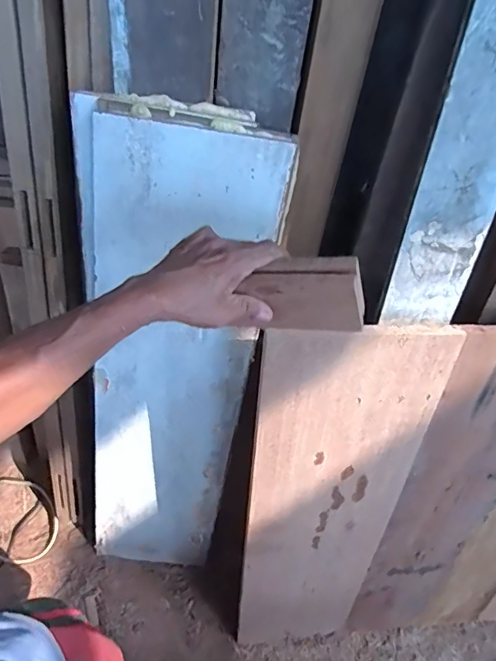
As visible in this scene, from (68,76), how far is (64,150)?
10.9 cm

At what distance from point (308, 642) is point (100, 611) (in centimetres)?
54.2

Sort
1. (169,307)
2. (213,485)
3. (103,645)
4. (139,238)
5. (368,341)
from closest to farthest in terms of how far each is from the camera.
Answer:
(169,307)
(368,341)
(139,238)
(103,645)
(213,485)

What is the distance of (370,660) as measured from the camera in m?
1.159

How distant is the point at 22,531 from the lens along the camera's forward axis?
1.217 meters

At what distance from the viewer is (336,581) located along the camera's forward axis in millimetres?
1006

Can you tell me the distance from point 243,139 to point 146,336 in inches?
14.39

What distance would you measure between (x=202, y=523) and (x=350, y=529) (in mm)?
395

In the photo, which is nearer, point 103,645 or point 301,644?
point 103,645

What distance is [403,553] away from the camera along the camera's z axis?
961mm

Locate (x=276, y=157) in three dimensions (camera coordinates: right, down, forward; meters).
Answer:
(0.039, -0.241, 0.624)

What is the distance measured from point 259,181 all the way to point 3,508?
3.889 ft

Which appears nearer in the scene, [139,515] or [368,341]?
[368,341]

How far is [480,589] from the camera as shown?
1.109 meters

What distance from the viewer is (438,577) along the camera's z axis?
3.412ft

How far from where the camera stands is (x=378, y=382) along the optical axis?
66.2 centimetres

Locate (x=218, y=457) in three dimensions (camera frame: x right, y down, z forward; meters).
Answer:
(-0.065, 0.276, 0.975)

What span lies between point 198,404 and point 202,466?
189 mm

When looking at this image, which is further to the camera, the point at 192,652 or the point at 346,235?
the point at 192,652

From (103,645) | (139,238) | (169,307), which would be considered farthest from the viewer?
(103,645)

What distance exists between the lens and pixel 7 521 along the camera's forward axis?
4.063 ft

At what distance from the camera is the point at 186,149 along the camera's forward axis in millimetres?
616

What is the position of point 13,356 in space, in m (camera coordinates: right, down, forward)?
(-0.208, 0.023, 0.396)
